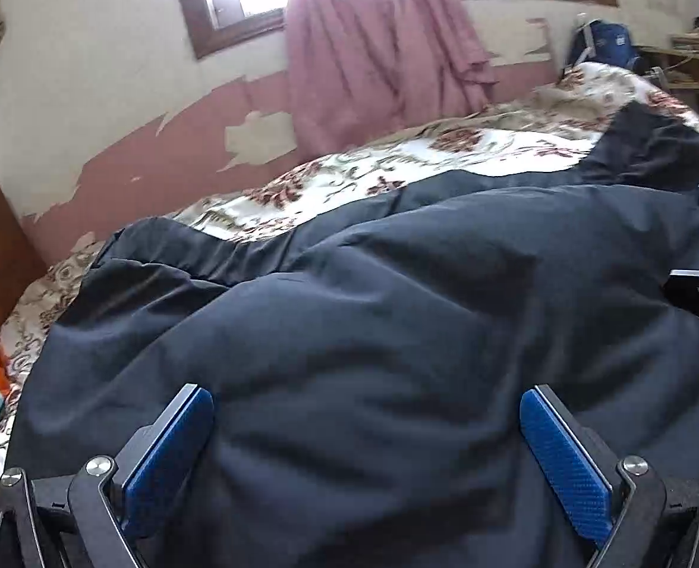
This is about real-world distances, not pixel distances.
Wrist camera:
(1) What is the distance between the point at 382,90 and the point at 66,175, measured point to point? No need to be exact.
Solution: Close to 110 centimetres.
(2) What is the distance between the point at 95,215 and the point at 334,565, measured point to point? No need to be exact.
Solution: Close to 135 centimetres.
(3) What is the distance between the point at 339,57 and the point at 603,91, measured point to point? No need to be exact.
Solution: Close to 82 centimetres.
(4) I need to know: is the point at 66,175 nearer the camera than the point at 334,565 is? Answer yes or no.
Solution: No.
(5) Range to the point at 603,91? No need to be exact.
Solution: Depth: 81 centimetres.
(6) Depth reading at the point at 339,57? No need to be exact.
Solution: Maybe 93 centimetres.
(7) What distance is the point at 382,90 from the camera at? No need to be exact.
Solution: Around 99 centimetres.
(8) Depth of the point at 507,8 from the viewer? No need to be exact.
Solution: Maybe 94 centimetres.
